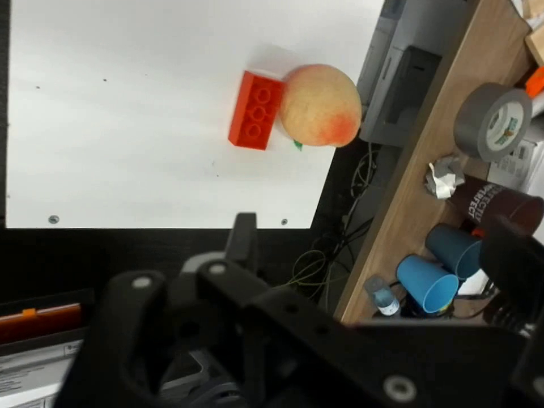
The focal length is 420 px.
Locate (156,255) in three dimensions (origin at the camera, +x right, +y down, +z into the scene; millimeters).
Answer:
(-360, 161, 1322)

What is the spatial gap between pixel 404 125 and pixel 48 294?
1009 mm

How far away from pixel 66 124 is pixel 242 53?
6.02 inches

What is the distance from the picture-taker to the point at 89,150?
342mm

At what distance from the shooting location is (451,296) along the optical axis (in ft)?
2.345

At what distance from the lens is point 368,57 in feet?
3.499

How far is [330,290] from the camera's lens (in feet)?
5.815

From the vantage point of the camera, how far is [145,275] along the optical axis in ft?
0.357

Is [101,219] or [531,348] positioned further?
[101,219]

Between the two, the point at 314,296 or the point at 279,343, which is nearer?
the point at 279,343

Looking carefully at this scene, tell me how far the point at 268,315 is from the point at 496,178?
2.472 feet

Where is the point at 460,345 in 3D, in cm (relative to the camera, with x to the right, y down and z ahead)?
(4.1, 3.0, 8.7)

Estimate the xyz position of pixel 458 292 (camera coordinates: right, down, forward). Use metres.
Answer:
(0.379, 0.179, 0.826)

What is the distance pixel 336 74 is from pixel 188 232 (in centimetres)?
106.8

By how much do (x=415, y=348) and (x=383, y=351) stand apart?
0.60 inches

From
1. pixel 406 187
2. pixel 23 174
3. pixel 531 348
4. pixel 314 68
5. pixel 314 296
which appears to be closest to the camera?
pixel 531 348

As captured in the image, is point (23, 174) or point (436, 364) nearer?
point (436, 364)

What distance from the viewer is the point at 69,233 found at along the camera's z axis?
1.150 metres

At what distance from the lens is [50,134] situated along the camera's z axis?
32.5cm

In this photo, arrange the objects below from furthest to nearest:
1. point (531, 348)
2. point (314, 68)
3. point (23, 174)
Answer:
point (314, 68) > point (23, 174) > point (531, 348)

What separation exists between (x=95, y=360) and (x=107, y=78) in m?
0.287

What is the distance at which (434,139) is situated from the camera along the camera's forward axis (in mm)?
640

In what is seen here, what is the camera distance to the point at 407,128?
1223mm
